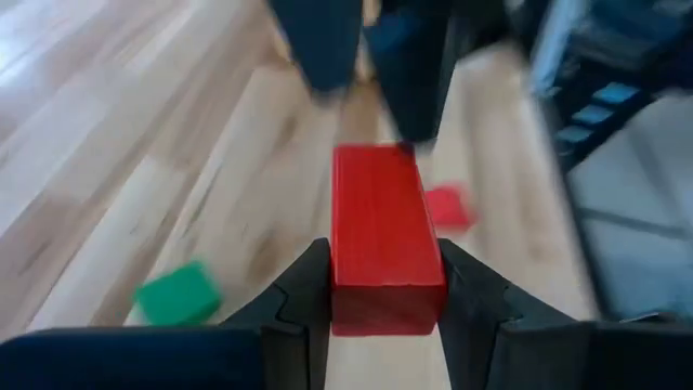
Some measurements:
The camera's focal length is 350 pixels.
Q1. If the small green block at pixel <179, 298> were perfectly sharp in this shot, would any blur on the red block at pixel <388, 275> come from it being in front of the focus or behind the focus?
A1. in front of the focus

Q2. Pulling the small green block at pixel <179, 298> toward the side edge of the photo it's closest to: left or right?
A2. left

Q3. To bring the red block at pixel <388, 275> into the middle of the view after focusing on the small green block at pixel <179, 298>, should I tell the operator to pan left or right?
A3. right

